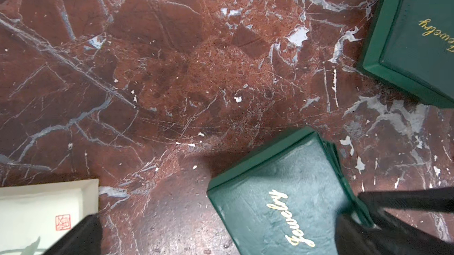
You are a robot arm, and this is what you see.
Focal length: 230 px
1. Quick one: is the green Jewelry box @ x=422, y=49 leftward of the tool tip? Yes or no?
no
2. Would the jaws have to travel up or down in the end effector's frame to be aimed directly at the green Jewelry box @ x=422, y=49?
up
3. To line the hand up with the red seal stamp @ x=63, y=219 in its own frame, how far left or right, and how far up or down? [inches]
3.8 inches to the left, 1.5 inches down
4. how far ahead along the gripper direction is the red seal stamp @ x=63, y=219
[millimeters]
approximately 32 millimeters
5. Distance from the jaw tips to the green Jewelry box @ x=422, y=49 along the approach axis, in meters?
approximately 0.119 meters
